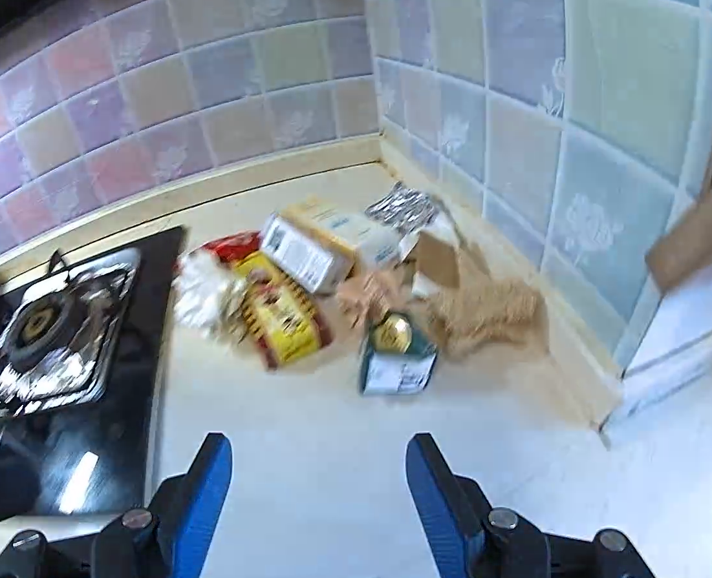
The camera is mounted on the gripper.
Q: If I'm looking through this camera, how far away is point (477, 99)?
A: Around 328 mm
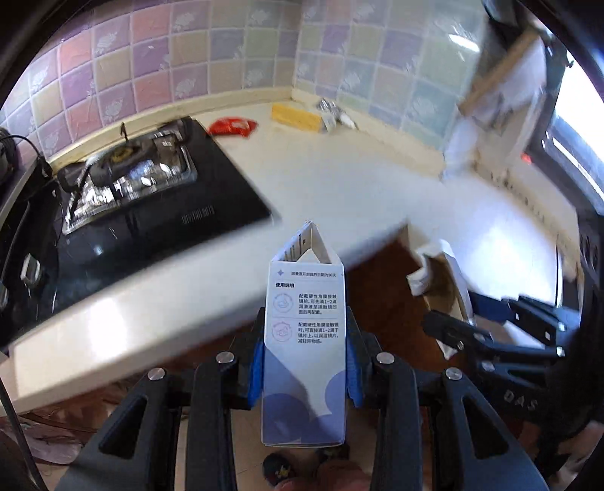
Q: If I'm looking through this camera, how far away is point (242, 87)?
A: Around 520 mm
